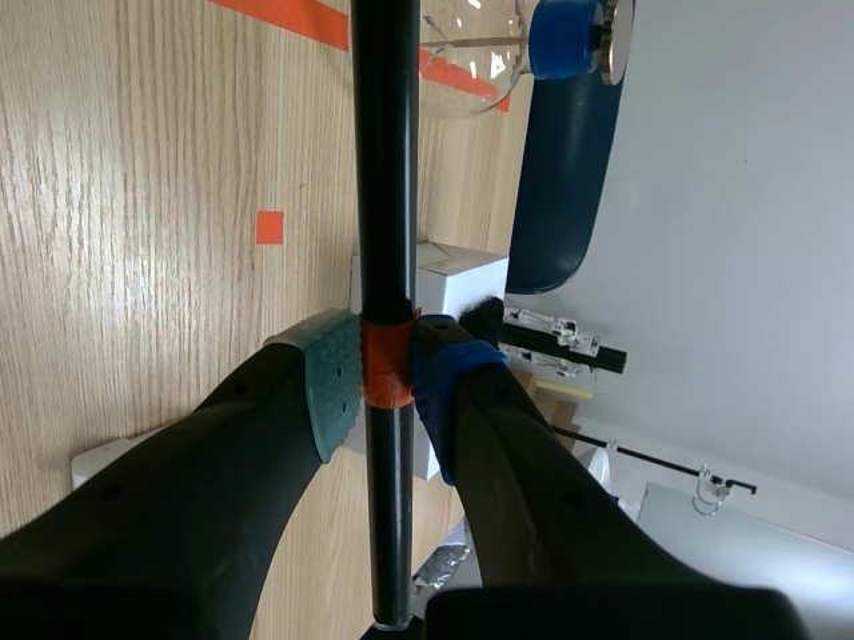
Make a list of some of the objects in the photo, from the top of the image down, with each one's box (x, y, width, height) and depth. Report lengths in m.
1. clear glass bulb: [419, 0, 119, 117], 0.285 m
2. dark blue chair backrest: [507, 72, 116, 221], 0.664 m
3. white box: [344, 243, 164, 237], 0.339 m
4. black metal bar: [499, 323, 128, 50], 1.818 m
5. white plastic object: [71, 429, 89, 60], 0.221 m
6. white plastic object: [578, 448, 33, 43], 2.100 m

